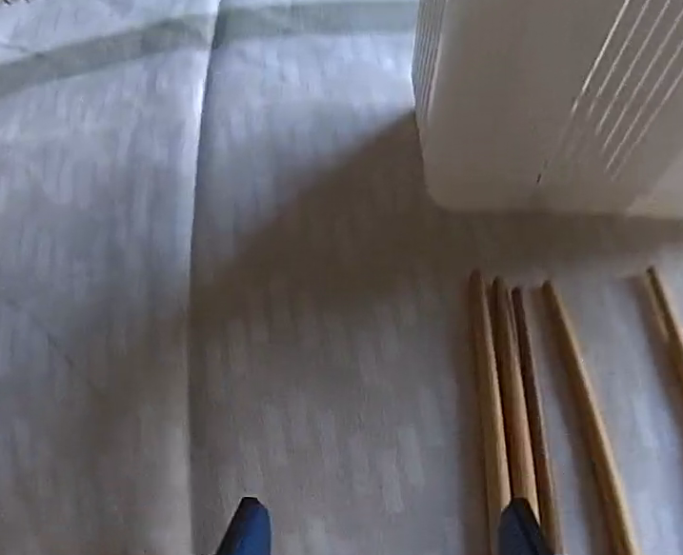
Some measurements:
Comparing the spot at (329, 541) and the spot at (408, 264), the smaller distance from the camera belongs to the spot at (329, 541).
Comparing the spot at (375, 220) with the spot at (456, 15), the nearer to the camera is the spot at (456, 15).
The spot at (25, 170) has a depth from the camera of 19 centimeters.
